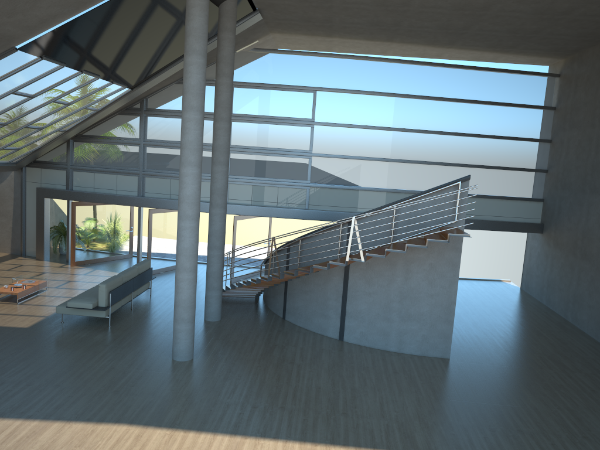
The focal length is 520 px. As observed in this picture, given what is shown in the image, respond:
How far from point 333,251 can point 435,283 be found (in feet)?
7.05

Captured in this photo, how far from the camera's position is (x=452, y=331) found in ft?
33.6

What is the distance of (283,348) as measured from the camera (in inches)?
402

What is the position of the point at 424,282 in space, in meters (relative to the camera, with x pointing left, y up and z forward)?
(-2.44, -1.12, 10.18)

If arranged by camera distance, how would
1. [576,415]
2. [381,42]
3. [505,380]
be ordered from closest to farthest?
[576,415]
[505,380]
[381,42]

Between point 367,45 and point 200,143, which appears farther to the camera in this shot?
point 367,45

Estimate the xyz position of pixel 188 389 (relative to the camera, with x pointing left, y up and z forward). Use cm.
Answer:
(176, -260, 821)

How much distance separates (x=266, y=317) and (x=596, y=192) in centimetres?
858

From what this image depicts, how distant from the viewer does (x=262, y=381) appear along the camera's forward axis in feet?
28.4

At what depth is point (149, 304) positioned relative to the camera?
12.5 m

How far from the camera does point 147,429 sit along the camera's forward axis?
6.96 meters

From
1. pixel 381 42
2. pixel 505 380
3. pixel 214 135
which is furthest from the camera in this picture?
pixel 381 42

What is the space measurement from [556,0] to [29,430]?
11566 millimetres

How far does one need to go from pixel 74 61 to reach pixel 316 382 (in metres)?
7.75

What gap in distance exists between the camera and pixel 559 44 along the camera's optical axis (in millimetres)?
13457

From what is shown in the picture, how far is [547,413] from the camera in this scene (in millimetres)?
8222

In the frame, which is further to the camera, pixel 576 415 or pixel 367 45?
pixel 367 45

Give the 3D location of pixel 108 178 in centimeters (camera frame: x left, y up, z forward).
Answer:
(578, 141, 1569)

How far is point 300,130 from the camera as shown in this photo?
14968 millimetres

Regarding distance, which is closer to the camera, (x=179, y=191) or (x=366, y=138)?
(x=179, y=191)

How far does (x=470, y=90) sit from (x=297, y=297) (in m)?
8.33

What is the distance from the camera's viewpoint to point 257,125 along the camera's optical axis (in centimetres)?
1497

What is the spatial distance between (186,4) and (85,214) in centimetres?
933
